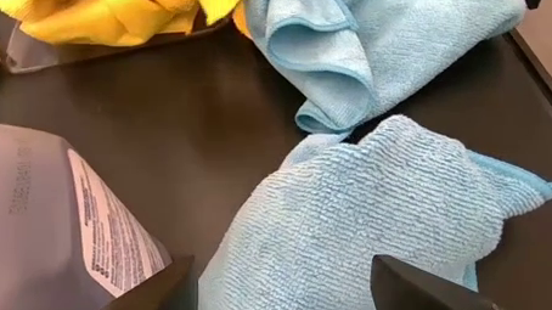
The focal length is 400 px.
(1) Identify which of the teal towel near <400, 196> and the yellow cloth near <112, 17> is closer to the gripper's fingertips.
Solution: teal towel
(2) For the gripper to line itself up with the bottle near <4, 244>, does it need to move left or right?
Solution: left
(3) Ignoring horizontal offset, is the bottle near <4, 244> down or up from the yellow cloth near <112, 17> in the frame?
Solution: down
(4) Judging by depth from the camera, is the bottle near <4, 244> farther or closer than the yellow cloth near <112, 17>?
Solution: closer
